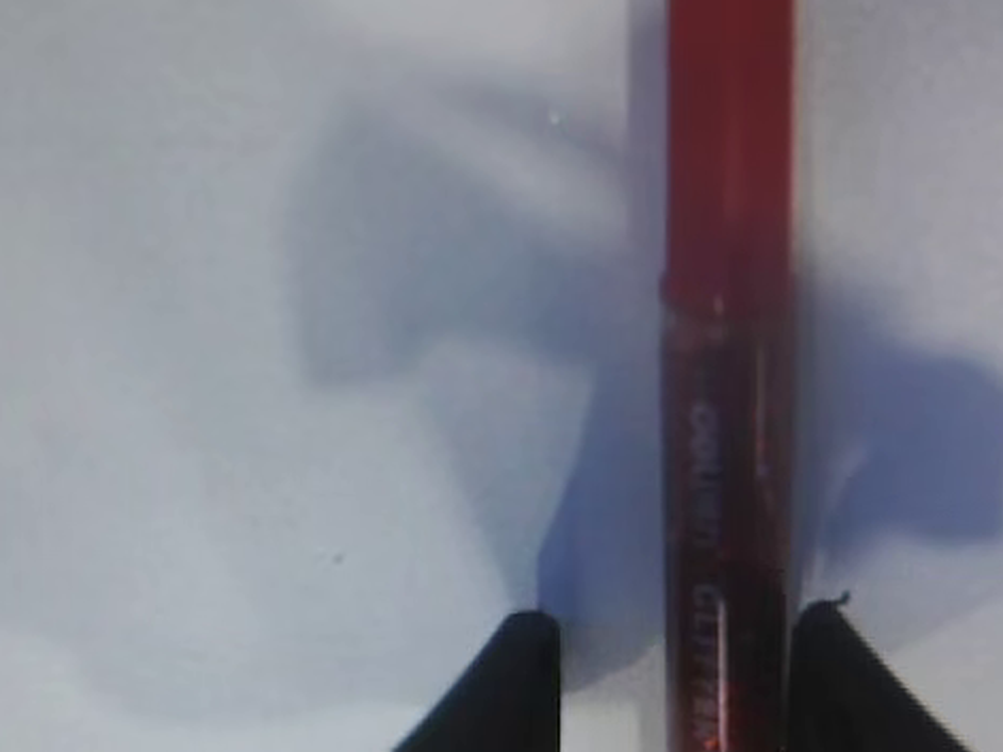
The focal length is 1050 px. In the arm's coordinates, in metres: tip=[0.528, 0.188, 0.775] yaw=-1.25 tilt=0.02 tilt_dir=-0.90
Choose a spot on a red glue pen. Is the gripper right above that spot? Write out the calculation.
Red glue pen: pixel (725, 358)
Spot straight below the gripper: (675, 684)
Error right in the picture ≈ 0.004 m
Error up in the picture ≈ 0.041 m
Picture right, in the arm's axes = (cos(yaw), sin(yaw)) = (cos(-1.25), sin(-1.25)) = (0.315, -0.949)
Picture up, in the arm's axes = (-sin(yaw), cos(yaw)) = (0.949, 0.315)
Move = error right · picture right + error up · picture up = 0.004 · (0.315, -0.949) + 0.041 · (0.949, 0.315) = (0.040, 0.009) m
Target = tip + move = (0.528, 0.188) + (0.040, 0.009) = (0.568, 0.197) m
Length of the move = √(0.040² + 0.009²) = 0.041 m
Lined up (within 0.02 m)? 0.041 ≥ 0.02, so no
